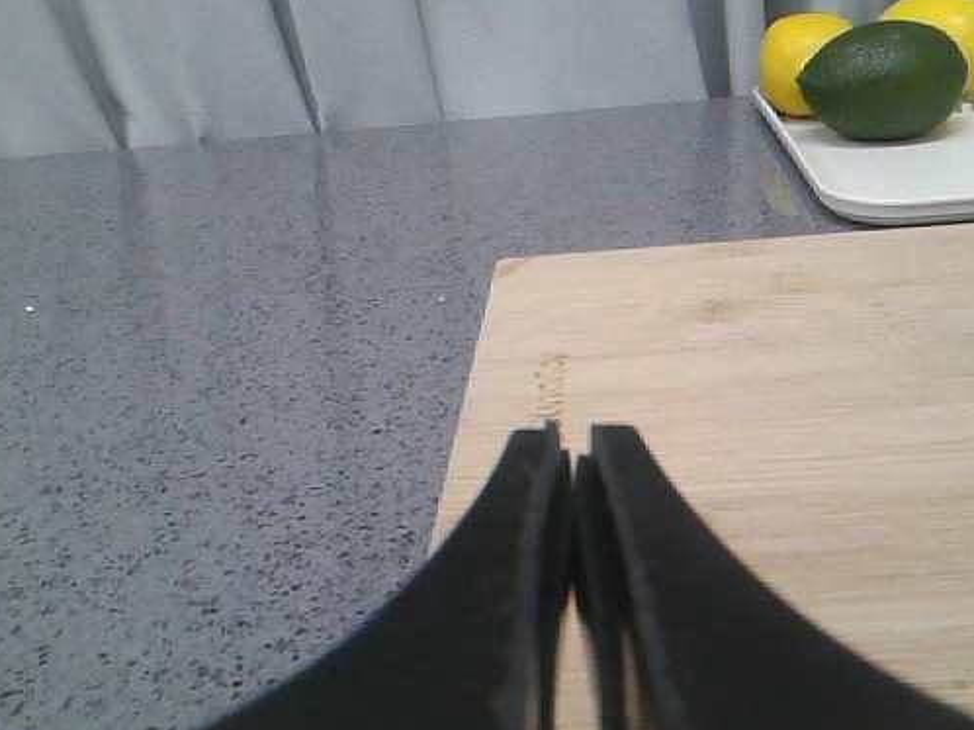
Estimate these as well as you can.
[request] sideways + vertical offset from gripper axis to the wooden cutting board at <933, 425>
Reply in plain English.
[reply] The sideways and vertical offset from the gripper's axis to the wooden cutting board at <933, 425> is 9.6 cm right and 5.4 cm down.
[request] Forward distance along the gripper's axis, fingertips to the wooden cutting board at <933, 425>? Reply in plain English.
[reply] In the pointing direction, the distance still to close between the jaws and the wooden cutting board at <933, 425> is 12.2 cm.
